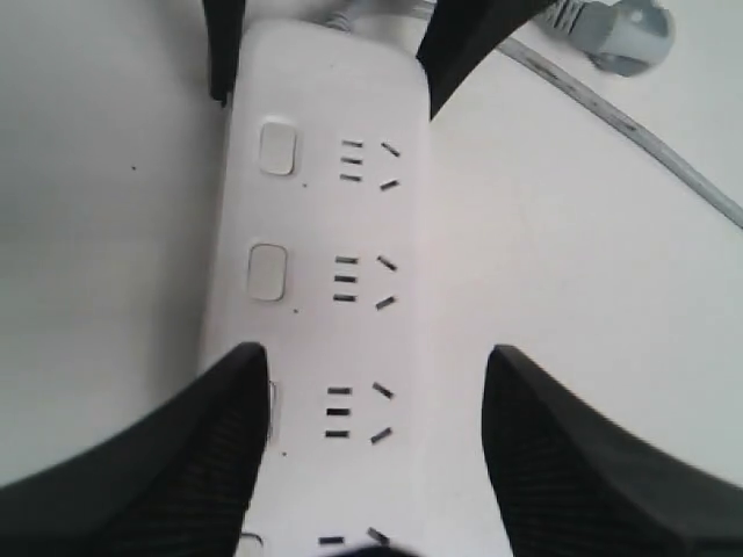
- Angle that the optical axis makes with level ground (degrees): 68 degrees
